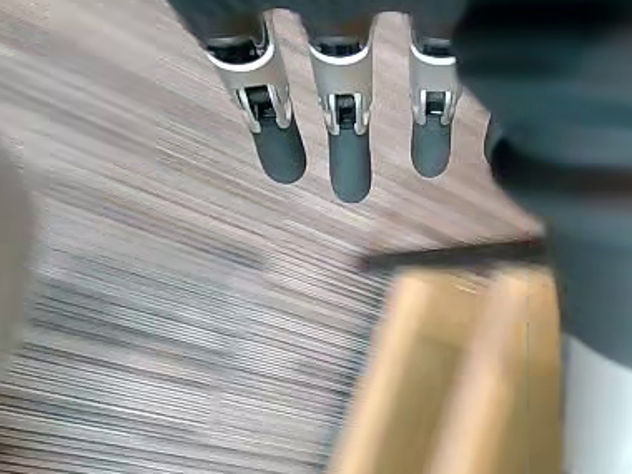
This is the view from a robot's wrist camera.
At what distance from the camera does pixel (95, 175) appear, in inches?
Depth: 21.4 inches.
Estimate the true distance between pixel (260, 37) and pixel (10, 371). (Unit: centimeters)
Straight line: 51.9 centimeters.
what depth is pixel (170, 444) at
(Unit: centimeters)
I'd say 56.9 centimeters.
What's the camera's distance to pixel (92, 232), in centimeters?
Maybe 54.3 centimeters.
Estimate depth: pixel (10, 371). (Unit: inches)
Maybe 20.6 inches.
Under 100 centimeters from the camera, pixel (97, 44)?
yes
